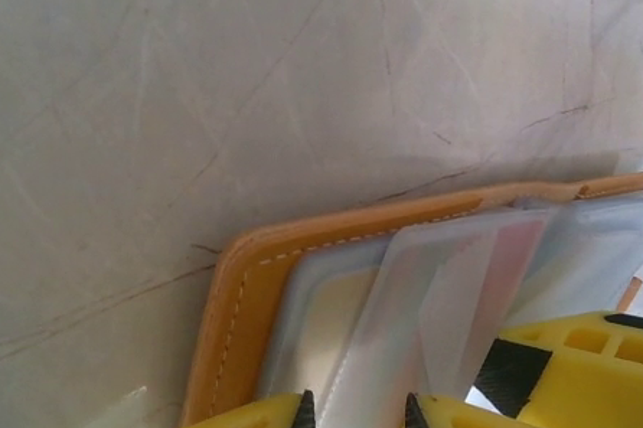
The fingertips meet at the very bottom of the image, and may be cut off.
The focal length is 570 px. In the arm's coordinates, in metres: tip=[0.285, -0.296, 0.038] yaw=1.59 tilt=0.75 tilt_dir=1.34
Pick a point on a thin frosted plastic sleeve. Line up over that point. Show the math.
Thin frosted plastic sleeve: pixel (401, 296)
Where the gripper would land: (320, 384)
Error right in the picture ≈ 0.018 m
Error up in the picture ≈ 0.010 m
Picture right, in the arm's axes = (cos(yaw), sin(yaw)) = (cos(1.59), sin(1.59)) = (-0.019, 1.000)
Picture up, in the arm's axes = (-sin(yaw), cos(yaw)) = (-1.000, -0.019)
Move = error right × picture right + error up × picture up = 0.018 × (-0.019, 1.000) + 0.010 × (-1.000, -0.019) = (-0.010, 0.018) m
New position = tip + move = (0.285, -0.296) + (-0.010, 0.018) = (0.275, -0.278) m
Distance to move = √((-0.010)² + 0.018²) = 0.021 m
Lined up already (within 0.02 m)? 0.021 ≥ 0.02, so no
